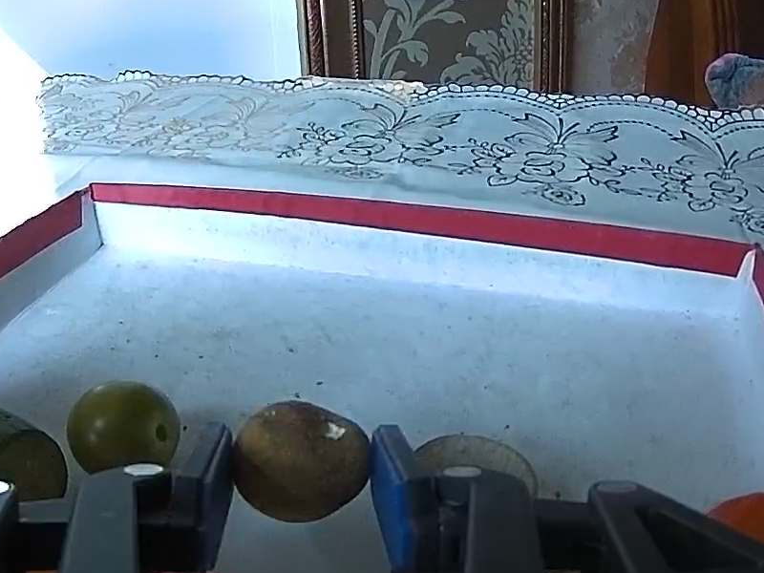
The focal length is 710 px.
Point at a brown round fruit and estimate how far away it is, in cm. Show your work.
Pixel: (297, 460)
Edges: (300, 401), (300, 521)
Size in pixels = 521 - 401 = 120 px
True size: about 2.3 cm
Depth = focal length * true size / size in pixels = 710 * 2.3 / 120 = 13.6 cm
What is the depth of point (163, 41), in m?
0.859
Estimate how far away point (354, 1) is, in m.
0.845
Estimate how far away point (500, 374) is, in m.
0.245
